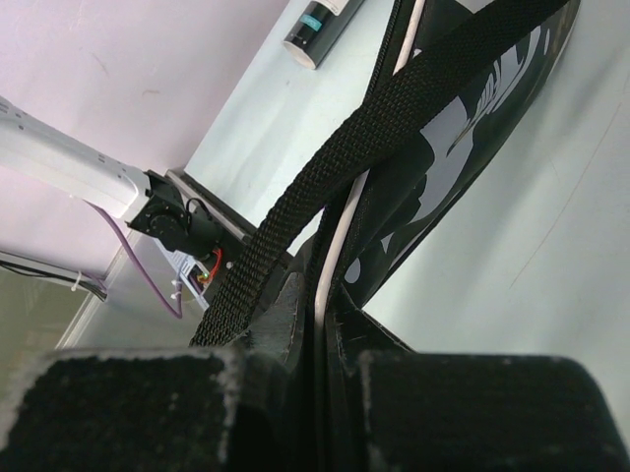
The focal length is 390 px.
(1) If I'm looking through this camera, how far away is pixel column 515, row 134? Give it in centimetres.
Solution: 37.9 centimetres
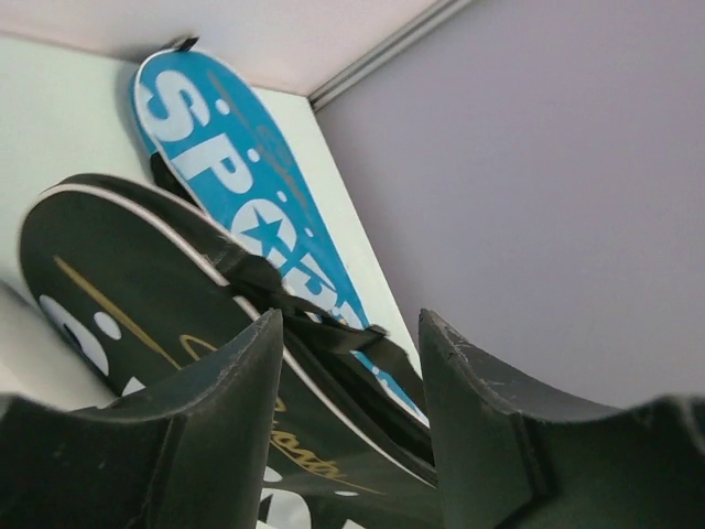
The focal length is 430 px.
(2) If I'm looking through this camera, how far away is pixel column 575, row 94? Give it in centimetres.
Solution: 66.1 centimetres
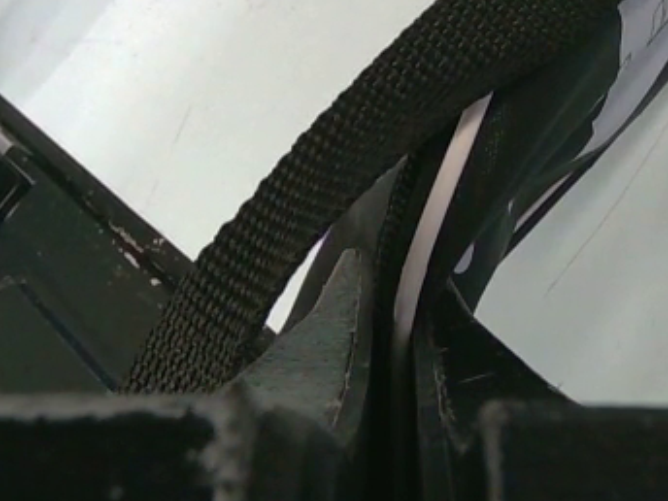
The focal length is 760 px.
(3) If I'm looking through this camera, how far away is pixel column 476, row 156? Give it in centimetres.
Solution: 12.0 centimetres
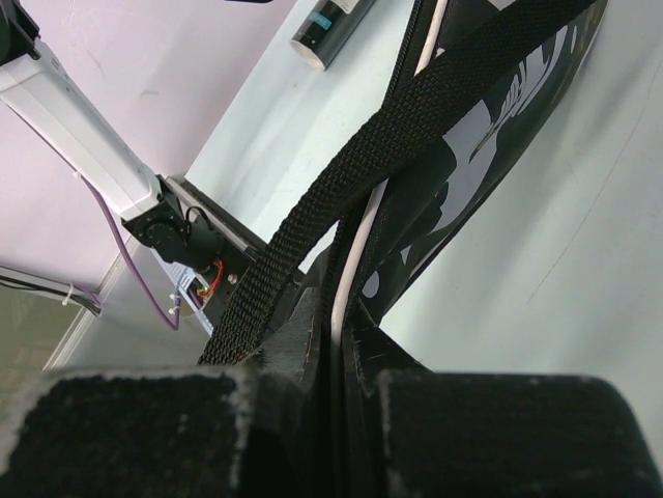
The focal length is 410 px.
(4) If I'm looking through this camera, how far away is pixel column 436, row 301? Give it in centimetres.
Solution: 38.5 centimetres
